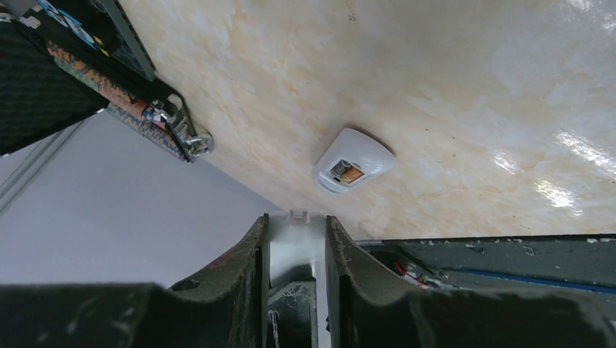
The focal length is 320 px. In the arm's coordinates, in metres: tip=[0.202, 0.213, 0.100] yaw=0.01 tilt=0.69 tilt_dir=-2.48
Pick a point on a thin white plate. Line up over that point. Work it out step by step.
Thin white plate: at (294, 243)
Spot straight below the gripper: (299, 219)
Error right in the picture ≈ 0.004 m
Error up in the picture ≈ -0.006 m
Picture right, in the arm's axes = (cos(yaw), sin(yaw)) = (cos(0.01), sin(0.01)) = (1.000, 0.010)
Picture up, in the arm's axes = (-sin(yaw), cos(yaw)) = (-0.010, 1.000)
Move = error right * picture right + error up * picture up = 0.004 * (1.000, 0.010) + (-0.006) * (-0.010, 1.000) = (0.004, -0.006) m
New position = tip + move = (0.202, 0.213) + (0.004, -0.006) = (0.206, 0.207) m
Length of the move = sqrt(0.004^2 + (-0.006)^2) = 0.007 m
Lined up before the move (within 0.02 m)? 0.007 < 0.02, so yes
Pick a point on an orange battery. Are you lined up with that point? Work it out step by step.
Orange battery: at (351, 173)
Spot straight below the gripper: (299, 219)
Error right in the picture ≈ 0.005 m
Error up in the picture ≈ -0.097 m, after correcting for the viewing angle (in raw pixels, the point is above the landing spot)
Picture right, in the arm's axes = (cos(yaw), sin(yaw)) = (cos(0.01), sin(0.01)) = (1.000, 0.010)
Picture up, in the arm's axes = (-sin(yaw), cos(yaw)) = (-0.010, 1.000)
Move = error right * picture right + error up * picture up = 0.005 * (1.000, 0.010) + (-0.097) * (-0.010, 1.000) = (0.006, -0.097) m
New position = tip + move = (0.202, 0.213) + (0.006, -0.097) = (0.208, 0.116) m
Length of the move = sqrt(0.006^2 + (-0.097)^2) = 0.097 m
Lined up (within 0.02 m)? 0.097 >= 0.02, so no
